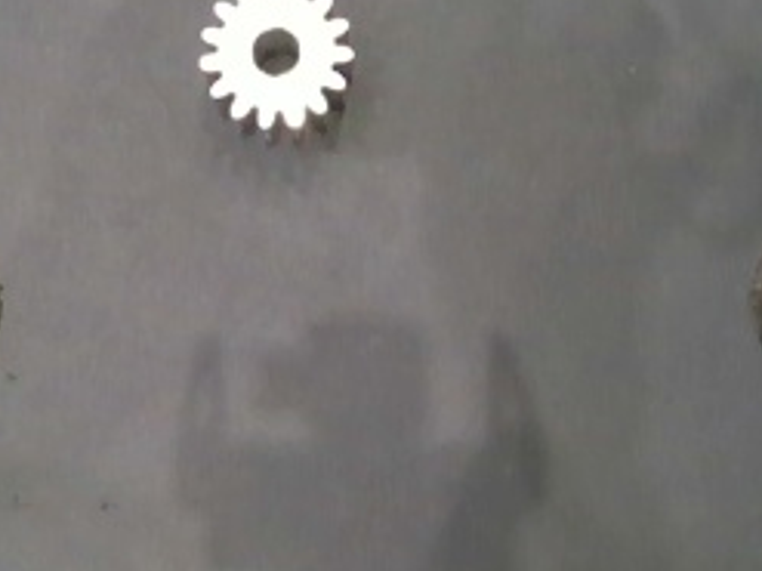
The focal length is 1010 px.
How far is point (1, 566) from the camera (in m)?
0.37
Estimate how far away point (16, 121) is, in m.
0.36
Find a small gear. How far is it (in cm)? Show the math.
Pixel: (279, 54)
Opposite edges: (205, 57), (353, 57)
Size in the image = 353 − 205 = 148 px
Actual size ≈ 4.8 cm
Depth = focal length × actual size ÷ size in the image = 1010 × 4.8 ÷ 148 = 32.8 cm
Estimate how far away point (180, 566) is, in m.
0.36
